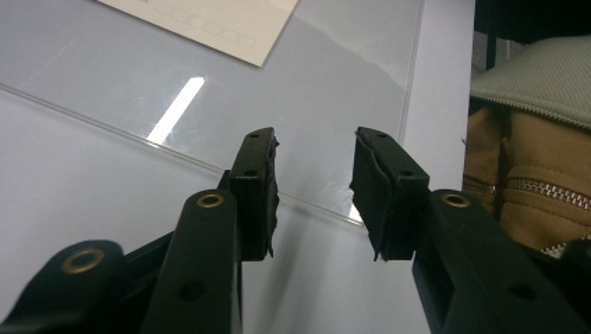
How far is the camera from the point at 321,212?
0.201m

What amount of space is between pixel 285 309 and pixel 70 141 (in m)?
0.167

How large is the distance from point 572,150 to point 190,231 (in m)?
0.306

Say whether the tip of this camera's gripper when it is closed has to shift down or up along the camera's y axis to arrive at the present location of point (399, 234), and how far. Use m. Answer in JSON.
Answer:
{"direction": "down", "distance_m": 0.024}

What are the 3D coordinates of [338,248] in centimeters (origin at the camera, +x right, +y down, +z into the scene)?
(2.7, 5.2, 19.4)

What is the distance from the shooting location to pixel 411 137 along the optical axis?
0.232 m

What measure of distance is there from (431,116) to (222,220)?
0.720 ft

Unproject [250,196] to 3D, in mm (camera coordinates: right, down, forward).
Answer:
(-13, 8, 84)

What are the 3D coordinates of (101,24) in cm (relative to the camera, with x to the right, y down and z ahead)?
(-14.6, -10.7, 22.5)

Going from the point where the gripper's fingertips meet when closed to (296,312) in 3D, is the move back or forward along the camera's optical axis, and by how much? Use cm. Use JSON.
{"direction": "forward", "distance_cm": 6.7}

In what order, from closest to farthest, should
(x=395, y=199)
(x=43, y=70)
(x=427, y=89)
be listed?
1. (x=395, y=199)
2. (x=43, y=70)
3. (x=427, y=89)

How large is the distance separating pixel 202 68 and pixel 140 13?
2.70 inches

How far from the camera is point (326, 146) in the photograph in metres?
0.219

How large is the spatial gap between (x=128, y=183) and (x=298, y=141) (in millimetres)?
113

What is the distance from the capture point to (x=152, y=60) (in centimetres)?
22.1

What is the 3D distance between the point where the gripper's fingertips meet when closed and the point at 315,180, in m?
0.103

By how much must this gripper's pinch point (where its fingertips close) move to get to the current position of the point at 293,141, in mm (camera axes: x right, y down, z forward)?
(-6, -14, 109)

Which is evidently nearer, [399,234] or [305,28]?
[399,234]

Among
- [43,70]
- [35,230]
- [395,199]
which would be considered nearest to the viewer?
[395,199]

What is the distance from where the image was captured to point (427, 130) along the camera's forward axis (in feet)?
0.776

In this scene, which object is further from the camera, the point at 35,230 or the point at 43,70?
the point at 43,70

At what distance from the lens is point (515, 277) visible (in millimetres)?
55

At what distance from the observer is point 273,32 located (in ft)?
0.814

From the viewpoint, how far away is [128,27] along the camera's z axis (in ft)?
0.749

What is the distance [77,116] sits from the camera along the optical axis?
0.640 feet

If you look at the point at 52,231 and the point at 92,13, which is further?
the point at 92,13

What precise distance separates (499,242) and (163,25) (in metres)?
0.254
